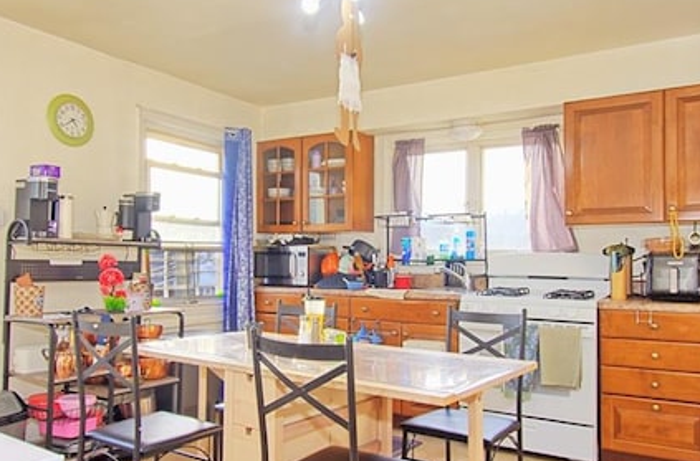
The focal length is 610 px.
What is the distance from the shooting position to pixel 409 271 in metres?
4.80

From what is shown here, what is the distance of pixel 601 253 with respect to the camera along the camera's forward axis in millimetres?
4170

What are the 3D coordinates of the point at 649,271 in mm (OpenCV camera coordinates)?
(1736, 245, 3695)

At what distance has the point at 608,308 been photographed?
3.52m

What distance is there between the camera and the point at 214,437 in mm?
2542

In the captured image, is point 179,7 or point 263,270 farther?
point 263,270

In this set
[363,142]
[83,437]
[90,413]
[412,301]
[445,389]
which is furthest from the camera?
[363,142]

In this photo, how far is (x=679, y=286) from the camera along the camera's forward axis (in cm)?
356

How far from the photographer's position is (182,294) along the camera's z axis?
4.53 meters

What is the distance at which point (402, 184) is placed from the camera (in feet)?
16.4

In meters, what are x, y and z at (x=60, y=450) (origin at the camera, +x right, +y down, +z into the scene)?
(-1.49, 1.14, 3.03)

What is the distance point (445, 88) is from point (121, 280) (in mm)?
2665

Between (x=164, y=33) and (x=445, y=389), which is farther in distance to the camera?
(x=164, y=33)

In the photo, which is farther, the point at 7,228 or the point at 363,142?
the point at 363,142

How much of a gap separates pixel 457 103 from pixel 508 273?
4.19 feet

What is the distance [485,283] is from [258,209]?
80.2 inches

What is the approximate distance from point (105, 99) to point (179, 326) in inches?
61.7

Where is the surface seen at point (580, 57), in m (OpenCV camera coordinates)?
(1.47, -1.12, 4.10)

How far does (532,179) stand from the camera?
4.46 meters

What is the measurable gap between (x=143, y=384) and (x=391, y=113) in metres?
2.74

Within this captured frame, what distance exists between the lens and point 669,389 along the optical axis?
3352mm

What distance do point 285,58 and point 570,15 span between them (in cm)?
174

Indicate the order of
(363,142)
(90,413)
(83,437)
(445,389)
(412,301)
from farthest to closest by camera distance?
(363,142)
(412,301)
(90,413)
(83,437)
(445,389)
